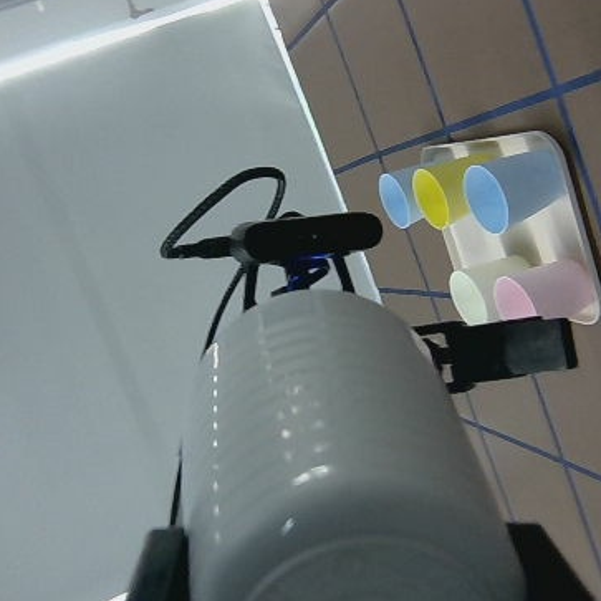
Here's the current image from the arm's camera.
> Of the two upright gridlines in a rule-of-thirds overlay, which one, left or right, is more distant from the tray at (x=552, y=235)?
Left.
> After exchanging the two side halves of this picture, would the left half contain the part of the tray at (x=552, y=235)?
Yes.
